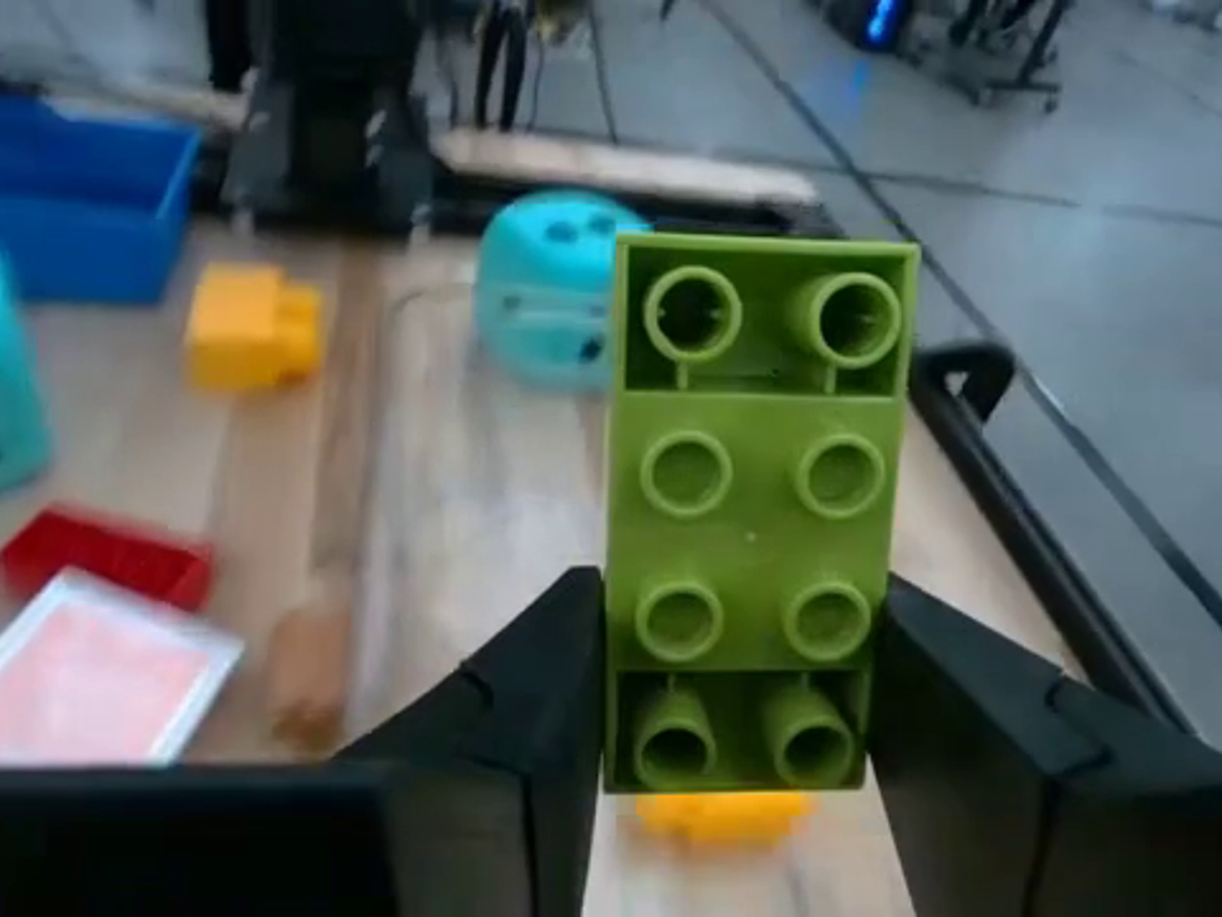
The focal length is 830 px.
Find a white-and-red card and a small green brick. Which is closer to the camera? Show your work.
White-and-red card: pixel (87, 689), depth ≈ 26.4 cm
Small green brick: pixel (762, 322), depth ≈ 9.3 cm
Depths: 9.3 < 26.4
Closer to the camera: small green brick
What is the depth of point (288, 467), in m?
0.386
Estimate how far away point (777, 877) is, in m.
0.299
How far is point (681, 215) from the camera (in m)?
0.649
